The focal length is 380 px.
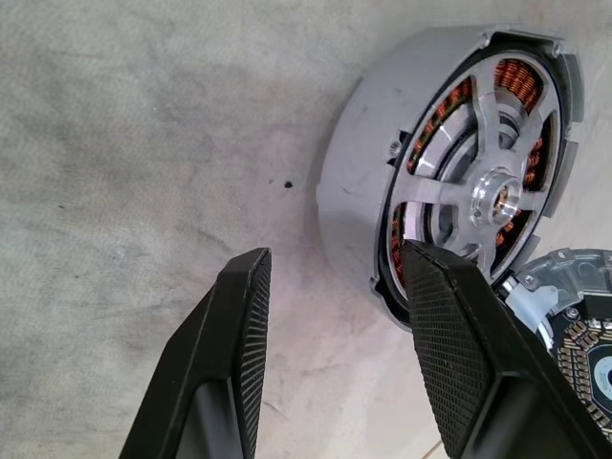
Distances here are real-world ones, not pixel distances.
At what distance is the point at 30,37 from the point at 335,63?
2.77 inches

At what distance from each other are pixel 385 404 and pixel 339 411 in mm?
33

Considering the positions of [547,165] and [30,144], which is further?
[547,165]

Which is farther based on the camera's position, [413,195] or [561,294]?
[561,294]

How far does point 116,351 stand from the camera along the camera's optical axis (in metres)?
0.101

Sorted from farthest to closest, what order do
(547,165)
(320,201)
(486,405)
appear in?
(547,165) > (320,201) > (486,405)

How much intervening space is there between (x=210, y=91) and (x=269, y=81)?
0.052 feet

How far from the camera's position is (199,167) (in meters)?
0.095

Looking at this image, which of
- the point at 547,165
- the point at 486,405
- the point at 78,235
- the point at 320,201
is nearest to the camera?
the point at 486,405

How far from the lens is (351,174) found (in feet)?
0.311

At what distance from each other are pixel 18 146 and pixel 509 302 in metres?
0.154

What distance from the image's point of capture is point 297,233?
4.70 inches

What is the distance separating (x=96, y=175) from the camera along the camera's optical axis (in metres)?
0.082

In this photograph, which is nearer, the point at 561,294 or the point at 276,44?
the point at 276,44

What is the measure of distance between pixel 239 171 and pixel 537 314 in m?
0.118

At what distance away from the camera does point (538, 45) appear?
0.107m

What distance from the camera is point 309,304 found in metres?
0.135

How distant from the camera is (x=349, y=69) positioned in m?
0.108

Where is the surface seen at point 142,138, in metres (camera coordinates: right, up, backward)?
(-0.036, 0.021, -0.085)

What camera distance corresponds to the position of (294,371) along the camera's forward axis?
5.68 inches

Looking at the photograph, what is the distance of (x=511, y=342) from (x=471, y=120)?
0.070m

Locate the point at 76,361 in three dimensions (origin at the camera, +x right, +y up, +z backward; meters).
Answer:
(-0.058, -0.034, -0.095)

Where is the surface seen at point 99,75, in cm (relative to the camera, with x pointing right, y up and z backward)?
(-4.1, 3.2, -7.6)
